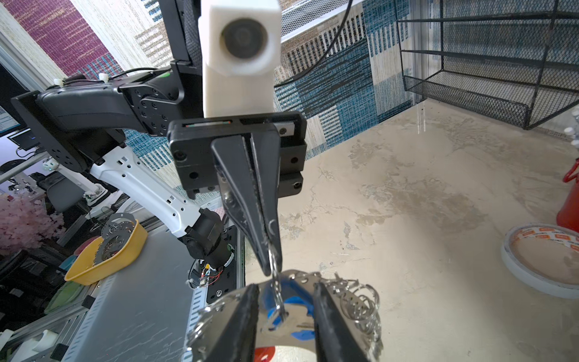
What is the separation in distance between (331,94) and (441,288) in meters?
0.578

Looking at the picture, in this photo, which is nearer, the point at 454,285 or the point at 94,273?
the point at 454,285

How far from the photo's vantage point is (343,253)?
419mm

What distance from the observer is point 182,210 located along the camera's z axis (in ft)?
1.424

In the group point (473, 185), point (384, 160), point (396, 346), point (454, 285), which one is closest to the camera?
point (396, 346)

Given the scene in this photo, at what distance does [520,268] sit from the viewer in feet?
0.907

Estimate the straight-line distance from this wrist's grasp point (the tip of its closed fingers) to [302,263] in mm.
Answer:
368

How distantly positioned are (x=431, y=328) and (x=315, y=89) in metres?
0.623

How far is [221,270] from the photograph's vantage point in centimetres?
50.1

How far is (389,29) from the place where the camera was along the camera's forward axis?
626 mm

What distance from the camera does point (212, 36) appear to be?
88 millimetres

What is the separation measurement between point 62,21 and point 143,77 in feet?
1.638

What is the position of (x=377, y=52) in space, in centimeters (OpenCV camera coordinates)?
(29.1, -37.7, 65.2)

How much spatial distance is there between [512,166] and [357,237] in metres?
0.331

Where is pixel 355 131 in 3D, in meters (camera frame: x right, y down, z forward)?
(0.266, -0.169, 0.779)

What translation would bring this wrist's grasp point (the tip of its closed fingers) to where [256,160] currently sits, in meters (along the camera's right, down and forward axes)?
(-0.018, -0.061, 0.034)

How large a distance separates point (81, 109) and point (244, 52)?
30.5cm

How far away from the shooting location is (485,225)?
34.8 centimetres

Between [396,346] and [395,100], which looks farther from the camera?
[395,100]

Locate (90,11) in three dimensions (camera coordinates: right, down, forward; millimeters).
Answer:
(-471, -376, 489)

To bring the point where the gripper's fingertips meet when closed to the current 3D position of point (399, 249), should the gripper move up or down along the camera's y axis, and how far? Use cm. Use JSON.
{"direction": "down", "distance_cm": 7.2}

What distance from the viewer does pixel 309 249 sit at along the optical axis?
0.458 m

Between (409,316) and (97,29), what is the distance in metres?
0.873

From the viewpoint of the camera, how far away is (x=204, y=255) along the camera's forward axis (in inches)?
18.27

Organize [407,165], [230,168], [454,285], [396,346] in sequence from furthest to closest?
[407,165] → [454,285] → [396,346] → [230,168]

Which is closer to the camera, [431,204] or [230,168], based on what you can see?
[230,168]

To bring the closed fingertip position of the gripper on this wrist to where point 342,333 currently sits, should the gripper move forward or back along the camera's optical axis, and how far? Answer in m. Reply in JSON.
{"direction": "back", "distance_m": 0.029}
